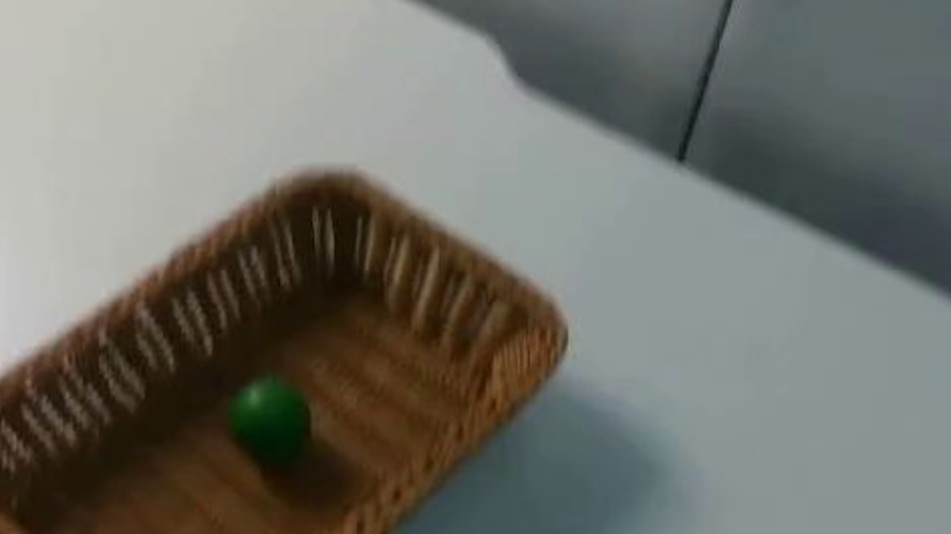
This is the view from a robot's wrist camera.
Q1. Would the green ball get closer to the centre if the camera's view shifted left?
A1. Yes

Q2. At the same distance, could all of the green ball be captured in a frame sized to just contain the woven brown basket at (91, 470)?
A2. Yes

Q3. Which would be less likely to stick out past the edges of a small coaster if placed on it, the green ball or the woven brown basket at (91, 470)?
A3. The green ball

